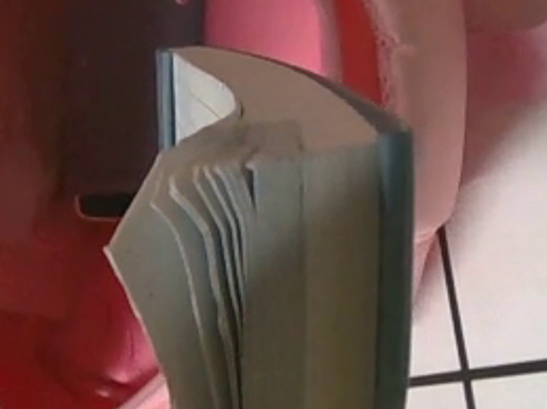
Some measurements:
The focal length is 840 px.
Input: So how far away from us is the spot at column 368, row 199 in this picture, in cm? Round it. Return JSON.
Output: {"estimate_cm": 6}
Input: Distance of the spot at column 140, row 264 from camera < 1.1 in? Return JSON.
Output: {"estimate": false}
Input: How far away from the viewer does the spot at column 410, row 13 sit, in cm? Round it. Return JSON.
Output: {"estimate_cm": 24}
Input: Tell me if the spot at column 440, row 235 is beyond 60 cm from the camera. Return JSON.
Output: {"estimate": false}
